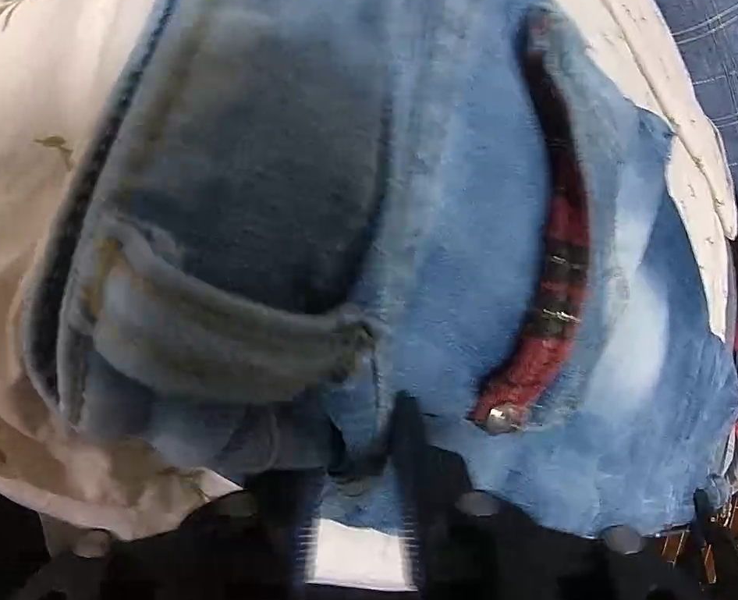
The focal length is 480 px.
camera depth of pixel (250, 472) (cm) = 10
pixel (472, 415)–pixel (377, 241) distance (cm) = 7
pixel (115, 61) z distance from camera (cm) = 11
